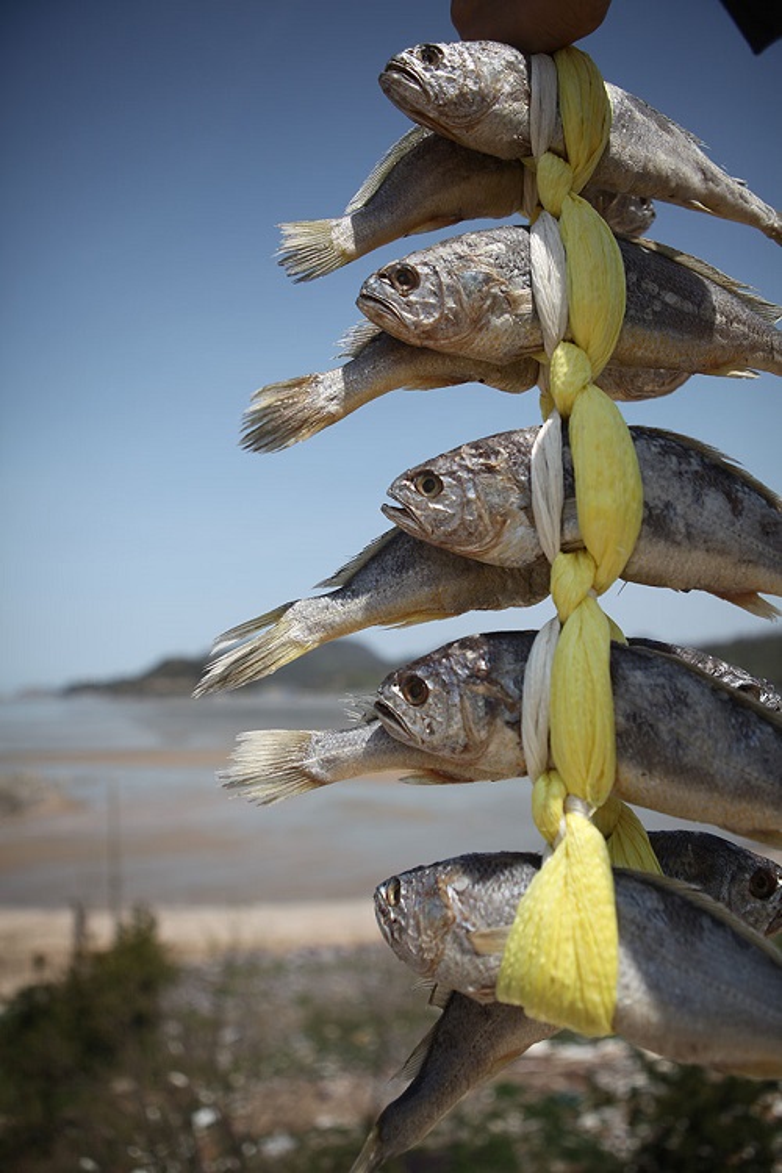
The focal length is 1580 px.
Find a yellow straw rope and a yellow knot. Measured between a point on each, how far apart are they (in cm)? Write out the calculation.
Yellow straw rope: pixel (584, 696), depth ≈ 56.9 cm
Yellow knot: pixel (566, 937), depth ≈ 54.7 cm
Offset across the image ≈ 8.2 cm
Depth offset = 56.9 - 54.7 = 2.2 cm
Straight-line distance = sqrt(offset across the image^2 + depth offset^2) = sqrt(8.2^2 + 2.2^2) = 8.5 cm
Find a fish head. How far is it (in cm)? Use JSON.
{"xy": [459, 296], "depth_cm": 61.7}
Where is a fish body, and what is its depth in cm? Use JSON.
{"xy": [408, 373], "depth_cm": 66.8}
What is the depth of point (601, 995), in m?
0.543
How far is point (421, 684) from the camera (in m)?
0.593
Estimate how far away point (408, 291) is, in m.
0.622
